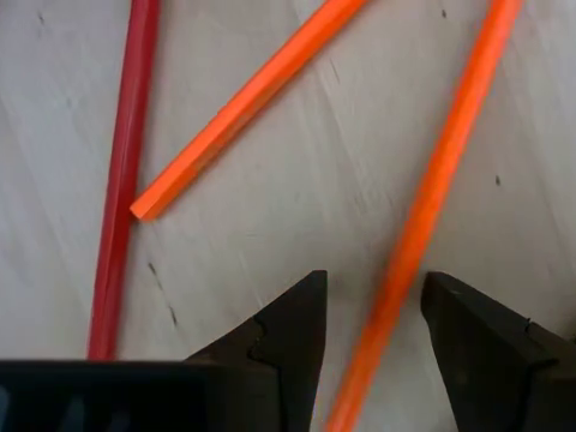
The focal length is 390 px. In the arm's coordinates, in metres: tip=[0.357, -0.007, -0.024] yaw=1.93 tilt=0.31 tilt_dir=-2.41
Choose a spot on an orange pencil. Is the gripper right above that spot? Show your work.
Orange pencil: pixel (432, 204)
Spot straight below the gripper: (381, 287)
Error right in the image: about 0.012 m
Error up in the image: about 0.023 m
Image right, in the arm's axes = (cos(yaw), sin(yaw)) = (cos(1.93), sin(1.93)) = (-0.352, 0.936)
Image up, in the arm's axes = (-sin(yaw), cos(yaw)) = (-0.936, -0.352)
Move = error right * image right + error up * image up = 0.012 * (-0.352, 0.936) + 0.023 * (-0.936, -0.352) = (-0.026, 0.003) m
New position = tip + move = (0.357, -0.007) + (-0.026, 0.003) = (0.331, -0.004) m
Length of the move = sqrt((-0.026)^2 + 0.003^2) = 0.026 m
Lined up (within 0.02 m)? 0.026 >= 0.02, so no
